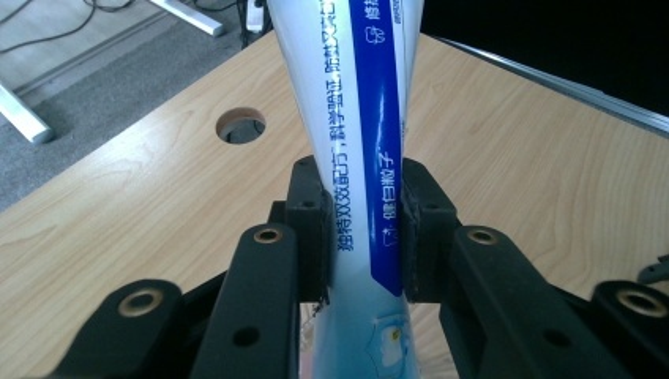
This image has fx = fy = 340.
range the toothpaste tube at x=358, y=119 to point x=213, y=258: 214 millimetres
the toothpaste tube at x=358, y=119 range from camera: 89 millimetres
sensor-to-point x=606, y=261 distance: 269 millimetres
